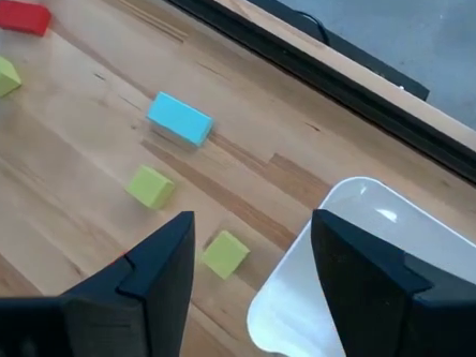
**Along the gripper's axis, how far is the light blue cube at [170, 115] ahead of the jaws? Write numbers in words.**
Two hundred forty-five millimetres

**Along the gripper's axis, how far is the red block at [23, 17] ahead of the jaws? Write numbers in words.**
Three hundred thirty-two millimetres

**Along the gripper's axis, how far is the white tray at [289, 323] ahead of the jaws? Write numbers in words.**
One hundred forty-five millimetres

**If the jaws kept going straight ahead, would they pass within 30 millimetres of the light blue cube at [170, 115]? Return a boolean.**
False

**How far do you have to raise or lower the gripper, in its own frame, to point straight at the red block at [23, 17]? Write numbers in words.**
Seventy-four millimetres up

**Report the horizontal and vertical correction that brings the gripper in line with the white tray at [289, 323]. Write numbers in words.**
Forty-eight millimetres to the right, then one hundred eighty-seven millimetres down

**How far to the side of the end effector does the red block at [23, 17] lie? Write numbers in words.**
Two hundred forty-two millimetres to the left

